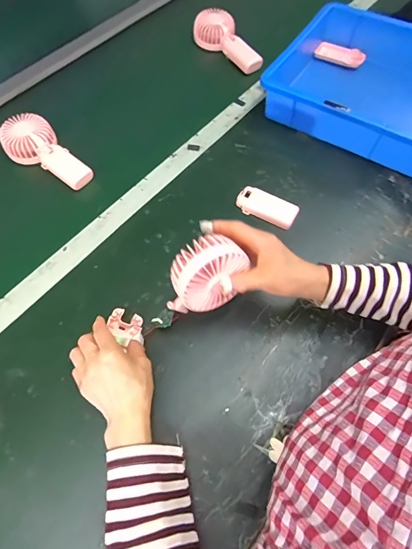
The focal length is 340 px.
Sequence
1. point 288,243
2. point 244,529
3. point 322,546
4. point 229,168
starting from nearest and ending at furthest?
point 322,546 → point 244,529 → point 288,243 → point 229,168

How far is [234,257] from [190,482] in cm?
25.3

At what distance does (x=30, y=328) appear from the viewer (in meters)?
0.459

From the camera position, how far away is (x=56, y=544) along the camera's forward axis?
362 millimetres

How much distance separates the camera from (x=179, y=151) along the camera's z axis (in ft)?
1.987

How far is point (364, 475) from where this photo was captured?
24.6 centimetres

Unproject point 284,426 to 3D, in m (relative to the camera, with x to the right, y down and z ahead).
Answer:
(0.092, 0.180, 0.407)

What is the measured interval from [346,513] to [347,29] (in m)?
0.813

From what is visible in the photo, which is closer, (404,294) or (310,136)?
(404,294)

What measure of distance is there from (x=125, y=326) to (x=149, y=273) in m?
0.087

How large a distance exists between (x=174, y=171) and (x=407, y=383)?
459 millimetres

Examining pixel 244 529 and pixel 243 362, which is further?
pixel 243 362

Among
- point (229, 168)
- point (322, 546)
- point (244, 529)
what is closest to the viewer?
point (322, 546)

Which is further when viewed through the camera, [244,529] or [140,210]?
[140,210]

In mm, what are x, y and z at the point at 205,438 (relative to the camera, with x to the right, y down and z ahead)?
(0, 191, 403)

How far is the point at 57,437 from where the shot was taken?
410 mm

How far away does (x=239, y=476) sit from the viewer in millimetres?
387

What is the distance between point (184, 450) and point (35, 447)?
0.174 m

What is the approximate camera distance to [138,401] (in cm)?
36.0

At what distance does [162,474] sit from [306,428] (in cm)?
15.0

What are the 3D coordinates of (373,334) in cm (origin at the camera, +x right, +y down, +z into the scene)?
(22.2, 8.0, 45.8)

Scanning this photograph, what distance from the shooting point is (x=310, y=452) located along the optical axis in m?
0.296

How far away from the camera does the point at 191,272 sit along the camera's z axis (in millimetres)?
359
